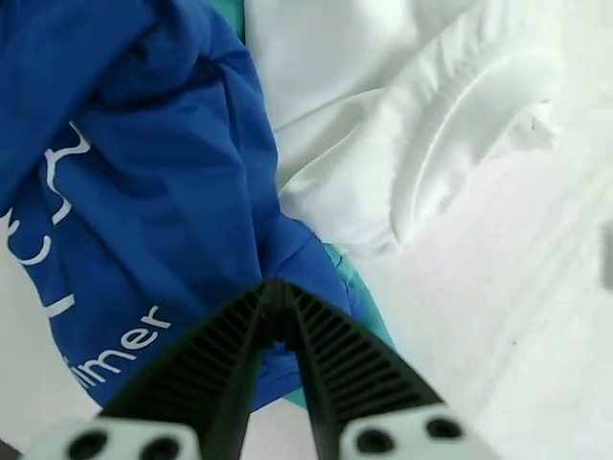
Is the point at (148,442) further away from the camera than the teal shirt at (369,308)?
no
